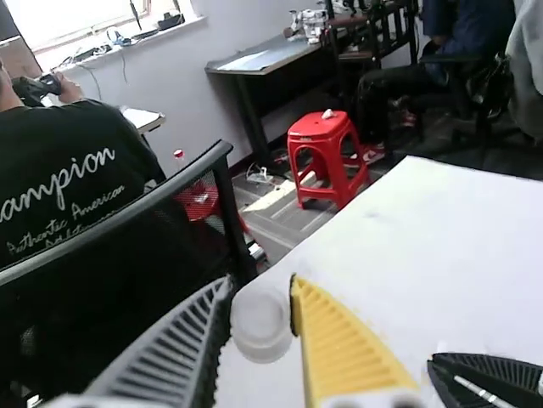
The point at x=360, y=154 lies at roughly 208.2 centimetres from the camera.
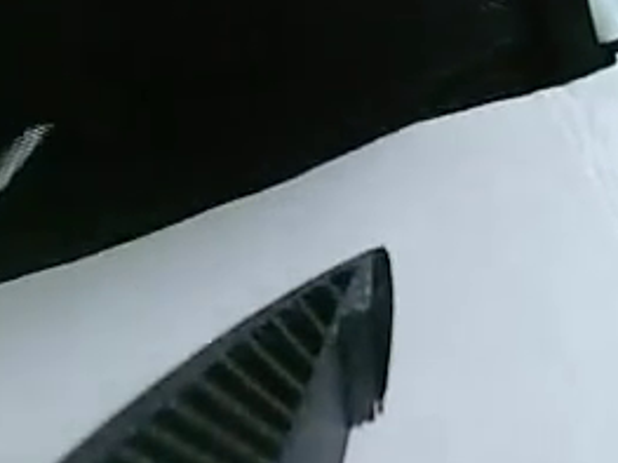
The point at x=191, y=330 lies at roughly 40.4 centimetres from the camera.
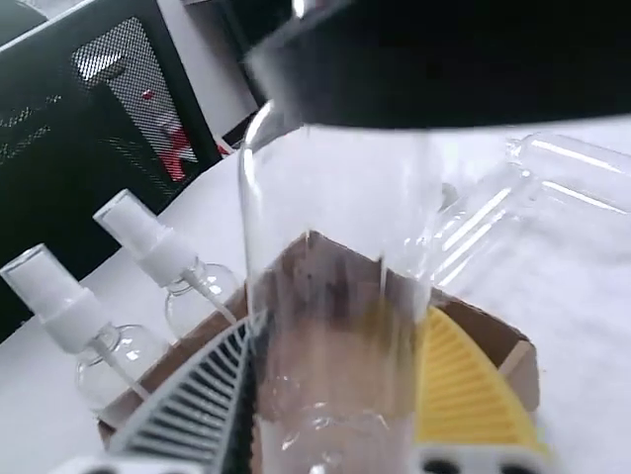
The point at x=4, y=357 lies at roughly 40.6 centimetres from the camera.
